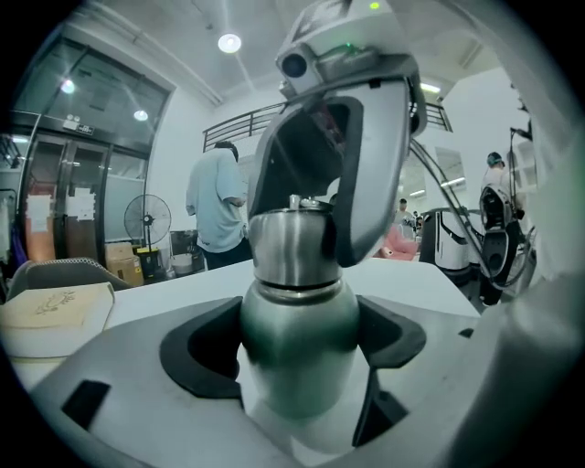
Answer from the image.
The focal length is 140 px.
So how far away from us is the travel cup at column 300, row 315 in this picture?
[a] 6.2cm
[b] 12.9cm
[a]
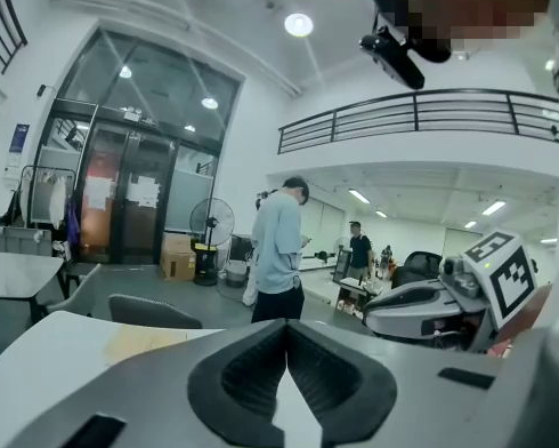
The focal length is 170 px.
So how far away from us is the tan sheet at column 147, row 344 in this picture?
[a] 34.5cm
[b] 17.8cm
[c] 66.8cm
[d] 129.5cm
[a]
